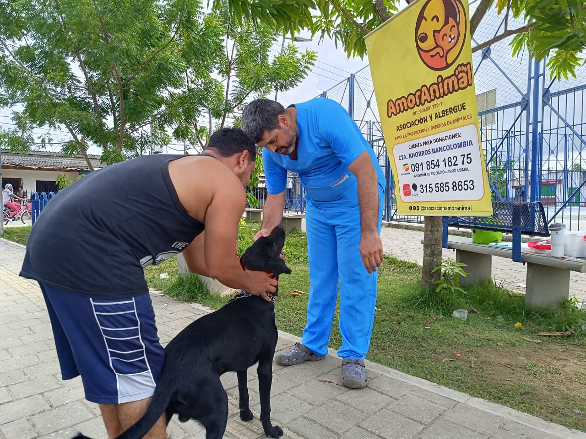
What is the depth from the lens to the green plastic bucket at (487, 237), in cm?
453.9
